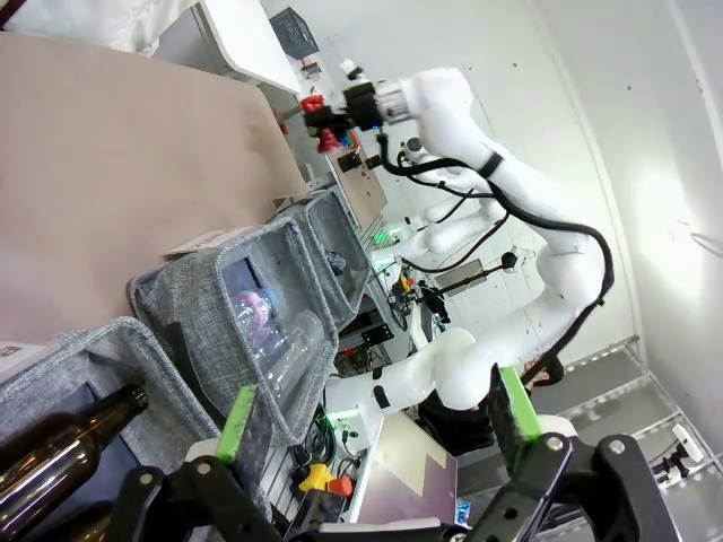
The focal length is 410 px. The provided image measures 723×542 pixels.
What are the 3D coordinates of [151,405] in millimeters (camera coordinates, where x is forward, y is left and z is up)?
(316, 184, -113)

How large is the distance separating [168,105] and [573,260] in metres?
0.756

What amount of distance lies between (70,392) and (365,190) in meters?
2.273

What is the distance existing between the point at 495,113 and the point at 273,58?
2.573 metres

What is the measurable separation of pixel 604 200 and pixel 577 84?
1.056 meters

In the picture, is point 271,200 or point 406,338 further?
point 406,338

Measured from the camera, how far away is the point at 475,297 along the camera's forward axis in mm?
3696

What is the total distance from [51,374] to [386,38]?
12.102ft

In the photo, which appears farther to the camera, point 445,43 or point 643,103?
point 445,43

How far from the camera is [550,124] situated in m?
3.139

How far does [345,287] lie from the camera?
3.112 feet

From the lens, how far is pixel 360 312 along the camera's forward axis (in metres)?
2.294

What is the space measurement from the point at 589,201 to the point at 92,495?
12.537 ft

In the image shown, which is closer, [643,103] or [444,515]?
[444,515]

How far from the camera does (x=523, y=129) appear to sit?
322.0 centimetres

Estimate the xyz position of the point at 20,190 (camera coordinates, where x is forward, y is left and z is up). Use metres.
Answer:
(0.274, 0.309, 0.079)

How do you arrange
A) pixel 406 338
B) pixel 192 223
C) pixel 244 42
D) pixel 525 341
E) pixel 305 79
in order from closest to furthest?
pixel 192 223 → pixel 525 341 → pixel 244 42 → pixel 305 79 → pixel 406 338

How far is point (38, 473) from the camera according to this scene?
180mm

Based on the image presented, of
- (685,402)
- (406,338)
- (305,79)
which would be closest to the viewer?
(305,79)

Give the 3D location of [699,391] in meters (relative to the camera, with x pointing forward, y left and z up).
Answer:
(2.322, -2.629, -0.889)

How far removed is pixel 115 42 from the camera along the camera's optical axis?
46.2 centimetres

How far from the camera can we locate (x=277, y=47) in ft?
4.330

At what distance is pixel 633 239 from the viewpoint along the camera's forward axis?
296.2 centimetres
